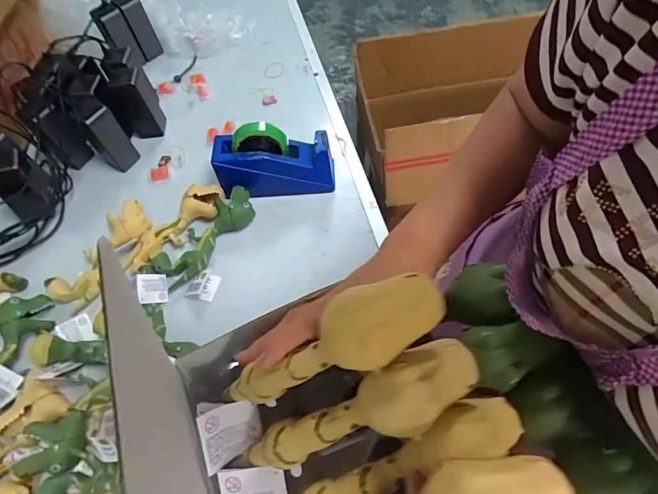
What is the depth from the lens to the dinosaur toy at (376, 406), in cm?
26.1
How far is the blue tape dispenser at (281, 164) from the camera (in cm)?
67.3
